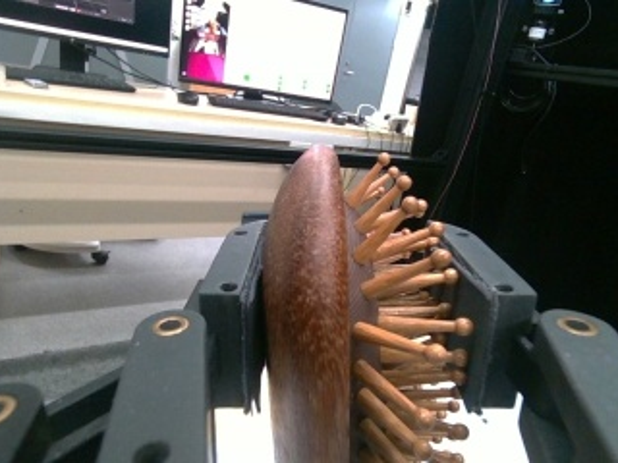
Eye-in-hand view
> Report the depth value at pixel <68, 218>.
120.1 cm.
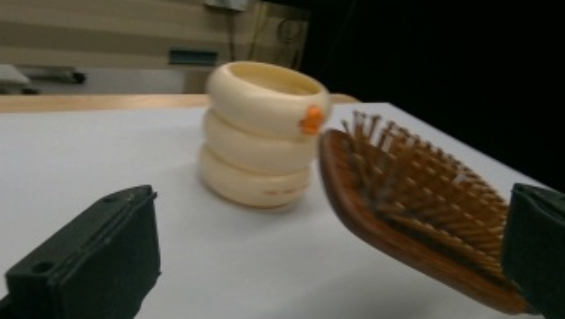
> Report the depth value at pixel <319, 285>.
25.6 cm.
